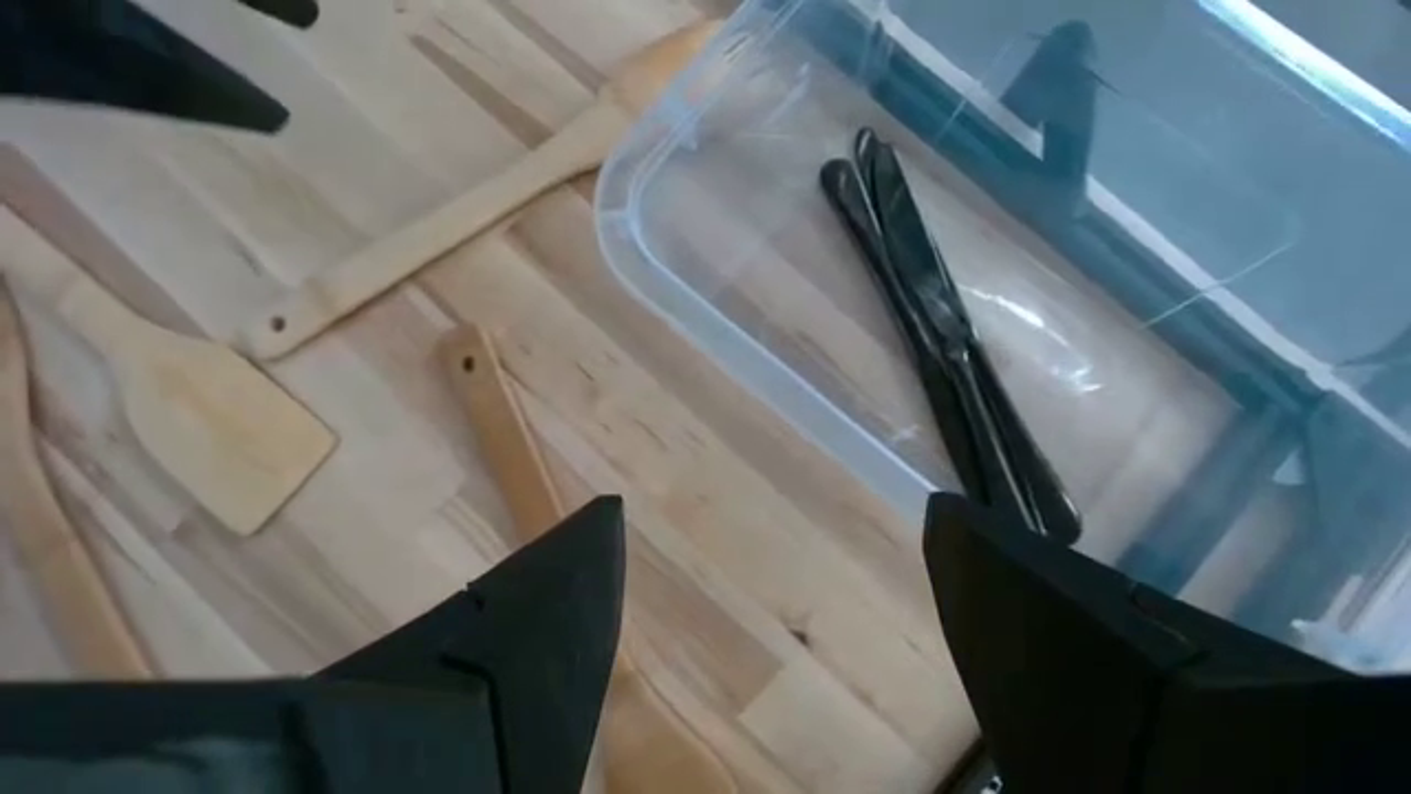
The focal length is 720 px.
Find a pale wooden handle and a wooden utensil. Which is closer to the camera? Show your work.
Pale wooden handle: pixel (331, 296), depth ~ 35.4 cm
Wooden utensil: pixel (664, 759), depth ~ 32.1 cm
Depths: 32.1 < 35.4
Closer: wooden utensil
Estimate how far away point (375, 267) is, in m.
0.36
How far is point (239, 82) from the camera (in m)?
0.23
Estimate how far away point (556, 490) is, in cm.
34.3
